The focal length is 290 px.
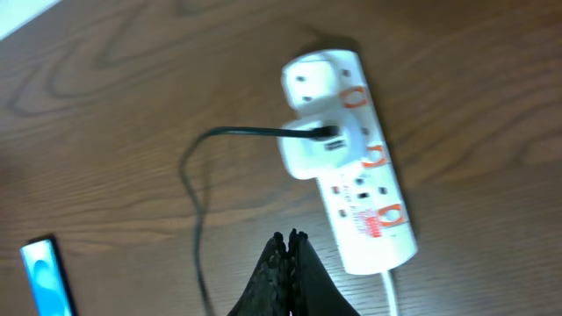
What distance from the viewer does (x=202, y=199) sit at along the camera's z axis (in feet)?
1.110

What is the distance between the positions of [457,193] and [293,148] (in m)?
0.152

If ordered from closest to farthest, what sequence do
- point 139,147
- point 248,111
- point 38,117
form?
point 248,111 < point 139,147 < point 38,117

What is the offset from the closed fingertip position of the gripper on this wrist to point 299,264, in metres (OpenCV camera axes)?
(0.006, -0.008, -0.024)

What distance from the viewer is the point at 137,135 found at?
0.362m

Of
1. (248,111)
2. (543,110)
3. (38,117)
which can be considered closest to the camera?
(543,110)

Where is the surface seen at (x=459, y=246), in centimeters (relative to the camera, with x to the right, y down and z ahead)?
(16.3, 8.1, 25.4)

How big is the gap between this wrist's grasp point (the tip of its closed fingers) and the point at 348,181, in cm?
17.3

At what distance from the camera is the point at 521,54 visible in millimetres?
230

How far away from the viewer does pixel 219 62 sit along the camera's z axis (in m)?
0.318

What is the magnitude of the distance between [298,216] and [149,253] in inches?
8.32

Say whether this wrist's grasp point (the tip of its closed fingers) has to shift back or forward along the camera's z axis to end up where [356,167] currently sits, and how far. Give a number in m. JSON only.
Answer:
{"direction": "forward", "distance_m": 0.157}

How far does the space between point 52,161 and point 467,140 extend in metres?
0.528

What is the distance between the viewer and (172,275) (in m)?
0.362

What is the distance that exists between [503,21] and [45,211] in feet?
1.995

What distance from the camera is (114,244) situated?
1.278ft

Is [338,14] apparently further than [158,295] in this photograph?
No

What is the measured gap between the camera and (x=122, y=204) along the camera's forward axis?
1.244 ft

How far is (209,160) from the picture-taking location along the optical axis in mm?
331

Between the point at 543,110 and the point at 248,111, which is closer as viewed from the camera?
the point at 543,110

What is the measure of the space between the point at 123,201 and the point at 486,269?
16.26 inches

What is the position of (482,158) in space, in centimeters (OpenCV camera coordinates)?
(17.6, 0.1, 24.4)

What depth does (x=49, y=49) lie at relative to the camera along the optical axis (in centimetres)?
40.0

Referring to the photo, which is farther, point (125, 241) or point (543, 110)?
point (125, 241)

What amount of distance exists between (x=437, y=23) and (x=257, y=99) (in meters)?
0.181

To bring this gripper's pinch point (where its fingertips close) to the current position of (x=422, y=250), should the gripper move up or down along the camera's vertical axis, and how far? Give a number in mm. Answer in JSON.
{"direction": "down", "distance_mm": 53}

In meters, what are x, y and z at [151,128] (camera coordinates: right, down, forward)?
(-0.158, -0.035, 0.354)
